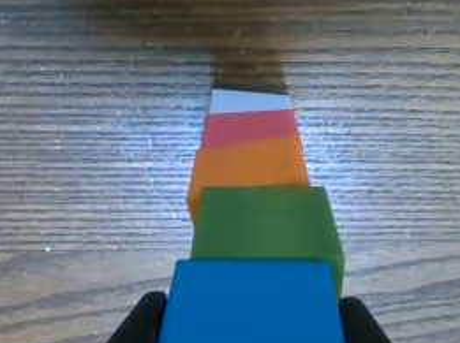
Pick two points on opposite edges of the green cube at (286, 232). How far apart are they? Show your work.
Actual span ≈ 2.5 cm
Opposite edges: (200, 215), (338, 243)
Span in the image = √((338 − 200)² + (243 − 215)²) = 141 px
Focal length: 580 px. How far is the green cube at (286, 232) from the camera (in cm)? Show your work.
Distance from the camera = focal length × actual span / span in the image = 580 × 2.5 / 141 = 10.3 cm
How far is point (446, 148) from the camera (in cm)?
20.1
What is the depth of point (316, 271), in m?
0.090
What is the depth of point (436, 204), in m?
0.210
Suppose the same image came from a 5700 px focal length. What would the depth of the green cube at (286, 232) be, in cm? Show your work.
Distance from the camera = focal length × actual span / span in the image = 5700 × 2.5 / 141 = 101.1 cm
